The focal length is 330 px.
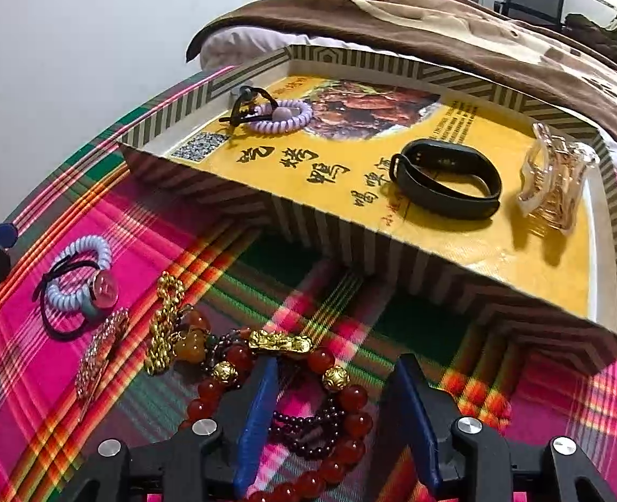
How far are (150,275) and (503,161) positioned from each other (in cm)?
24.2

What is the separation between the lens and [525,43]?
0.697 m

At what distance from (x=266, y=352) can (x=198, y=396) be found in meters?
0.035

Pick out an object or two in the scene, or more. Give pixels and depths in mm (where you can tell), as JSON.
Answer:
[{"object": "pale blue coil hair tie", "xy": [80, 275]}, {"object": "gold chain", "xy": [165, 323]}, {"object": "purple coil hair tie", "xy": [280, 115]}, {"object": "red bead bracelet", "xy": [336, 436]}, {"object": "black wristband", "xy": [446, 179]}, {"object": "rhinestone clip", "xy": [101, 350], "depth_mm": 131}]

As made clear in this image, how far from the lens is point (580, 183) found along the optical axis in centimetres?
13.1

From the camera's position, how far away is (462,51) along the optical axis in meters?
0.557

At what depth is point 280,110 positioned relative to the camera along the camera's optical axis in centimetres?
23.8

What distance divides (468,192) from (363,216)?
0.230ft

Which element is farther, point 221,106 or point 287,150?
point 221,106

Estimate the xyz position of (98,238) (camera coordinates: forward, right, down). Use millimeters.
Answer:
(179, -134, -11)

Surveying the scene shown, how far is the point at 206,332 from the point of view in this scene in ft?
0.440

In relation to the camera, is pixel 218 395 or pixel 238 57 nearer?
pixel 218 395

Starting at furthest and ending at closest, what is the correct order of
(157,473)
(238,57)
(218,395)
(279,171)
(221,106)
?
(238,57) > (221,106) > (279,171) > (218,395) > (157,473)

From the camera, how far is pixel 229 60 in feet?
2.249

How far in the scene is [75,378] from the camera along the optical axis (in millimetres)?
126

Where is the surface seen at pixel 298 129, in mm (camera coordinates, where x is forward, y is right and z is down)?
(238, -8, -92)

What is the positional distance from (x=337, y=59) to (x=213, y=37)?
0.565m

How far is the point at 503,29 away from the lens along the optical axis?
712 mm
